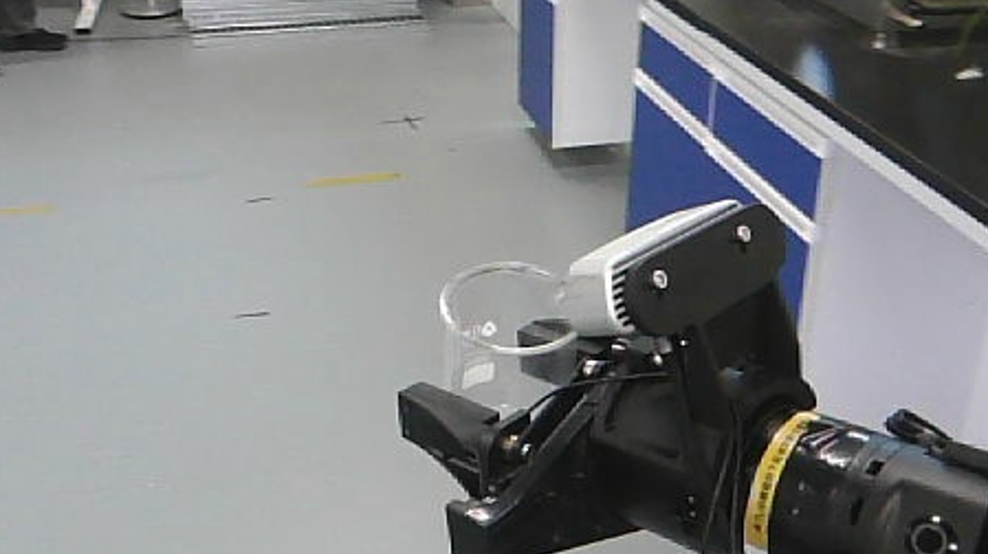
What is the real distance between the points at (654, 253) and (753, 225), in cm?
4.8
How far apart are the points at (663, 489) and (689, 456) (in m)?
0.023
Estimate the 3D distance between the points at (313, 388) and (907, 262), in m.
1.143
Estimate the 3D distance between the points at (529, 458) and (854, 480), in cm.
10.5
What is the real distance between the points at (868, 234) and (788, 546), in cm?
154.0
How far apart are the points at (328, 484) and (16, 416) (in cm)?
68.8
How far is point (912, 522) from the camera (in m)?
0.301
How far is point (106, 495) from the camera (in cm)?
195.5
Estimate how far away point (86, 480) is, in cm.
197.9
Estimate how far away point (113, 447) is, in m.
2.080
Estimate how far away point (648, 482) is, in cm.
35.8
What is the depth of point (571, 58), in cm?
299.3
